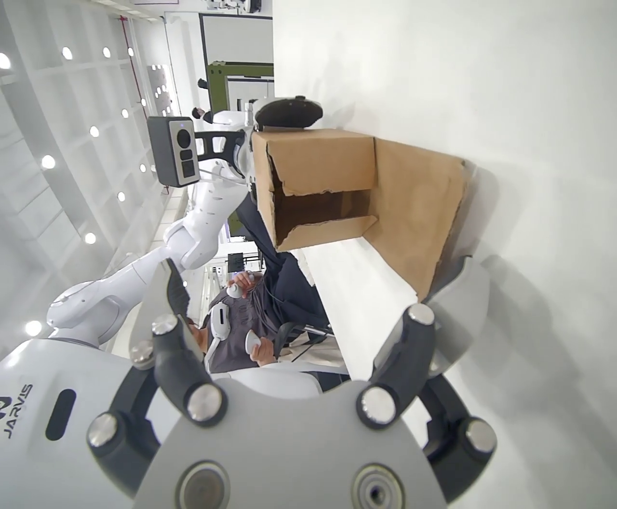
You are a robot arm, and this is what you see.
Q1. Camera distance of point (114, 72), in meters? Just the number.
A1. 5.565

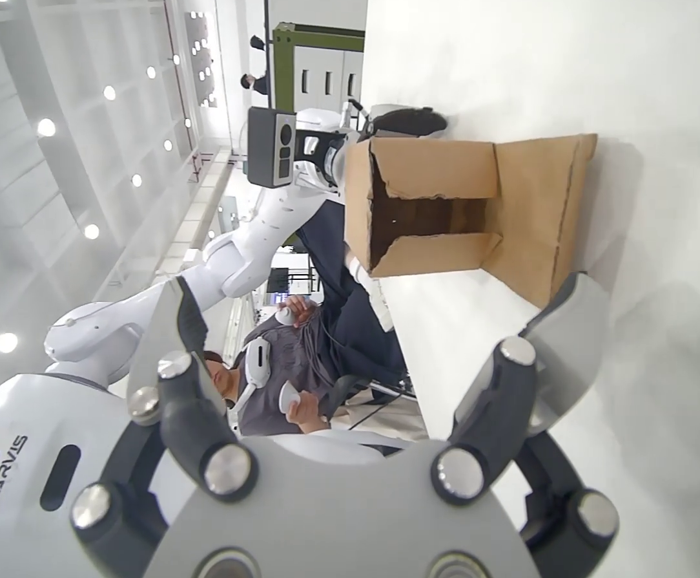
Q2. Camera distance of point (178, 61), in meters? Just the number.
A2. 6.240

